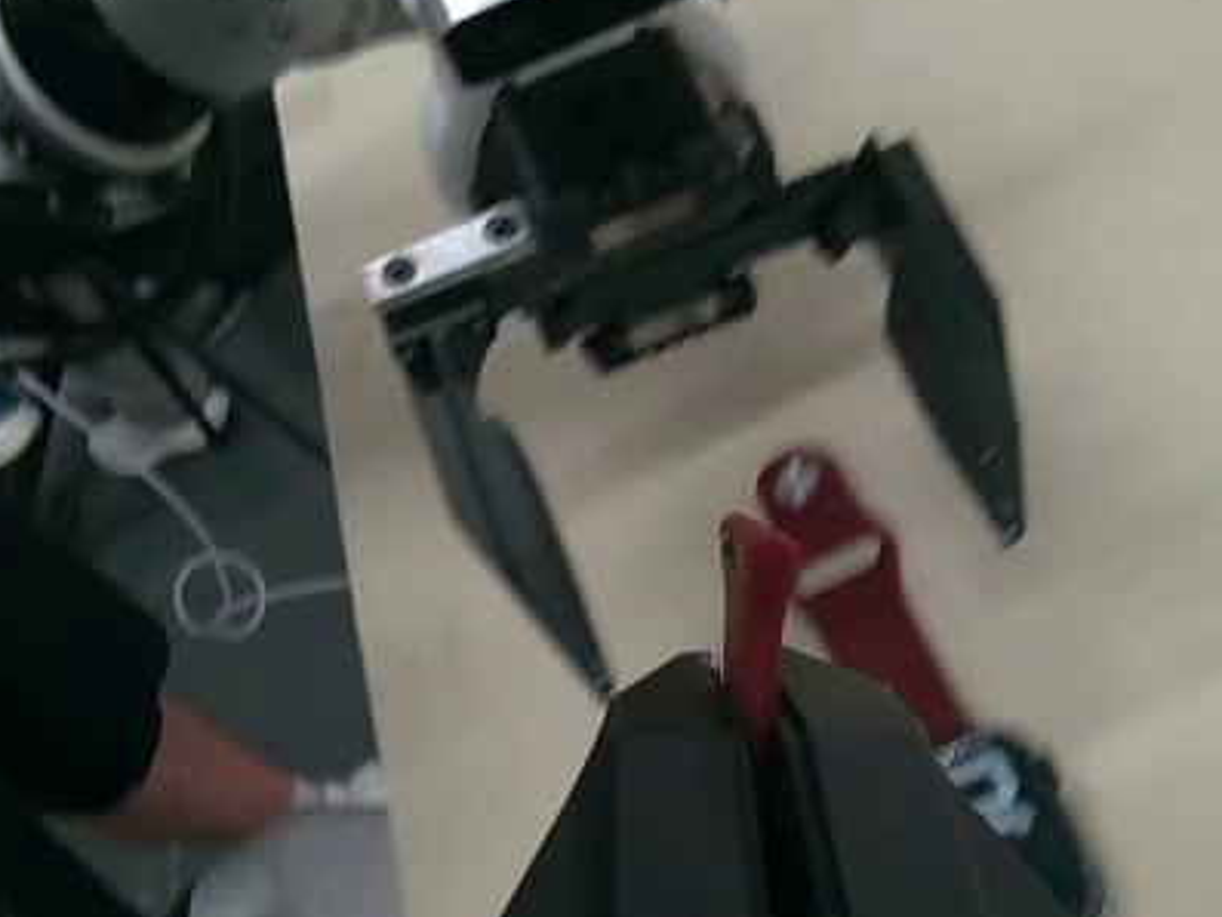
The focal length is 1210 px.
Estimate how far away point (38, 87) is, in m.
0.293
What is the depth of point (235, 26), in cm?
27.0
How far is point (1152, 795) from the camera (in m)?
0.202
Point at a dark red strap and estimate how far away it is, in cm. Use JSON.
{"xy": [866, 623], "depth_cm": 24.4}
